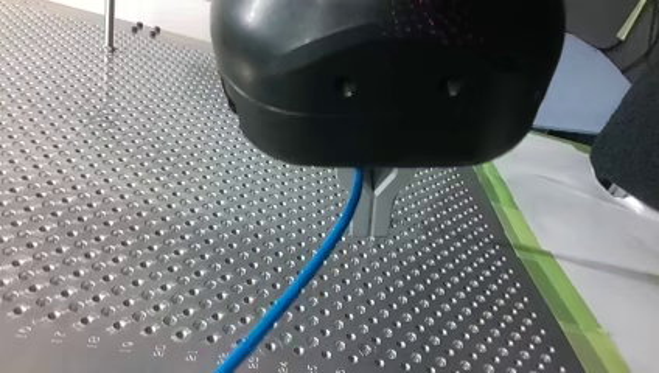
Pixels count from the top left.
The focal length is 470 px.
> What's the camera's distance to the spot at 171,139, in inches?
20.7 in.
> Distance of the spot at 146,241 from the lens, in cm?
38.0 cm.
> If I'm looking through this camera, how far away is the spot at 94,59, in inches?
25.4 in.
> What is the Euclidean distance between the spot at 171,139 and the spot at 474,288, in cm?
35.7 cm.
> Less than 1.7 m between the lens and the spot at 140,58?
Yes.
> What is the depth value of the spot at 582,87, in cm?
108.5 cm.
